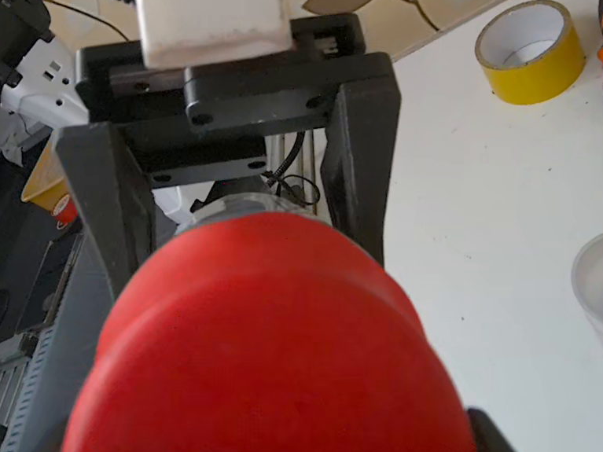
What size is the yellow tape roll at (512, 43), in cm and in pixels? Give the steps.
Actual size ≈ 10.1 cm
Edge pixels: (509, 9), (553, 96)
Apparent size = sqrt((553 - 509)^2 + (96 - 9)^2) = 97 px
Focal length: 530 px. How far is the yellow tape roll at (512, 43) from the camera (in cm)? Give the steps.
Depth = focal length * actual size / apparent size = 530 * 10.1 / 97 = 55.2 cm
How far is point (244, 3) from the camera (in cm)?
9.5
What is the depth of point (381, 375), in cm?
7.7
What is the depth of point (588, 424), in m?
0.347
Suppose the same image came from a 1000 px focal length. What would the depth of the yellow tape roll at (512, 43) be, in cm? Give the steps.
Depth = focal length * actual size / apparent size = 1000 * 10.1 / 97 = 104.1 cm
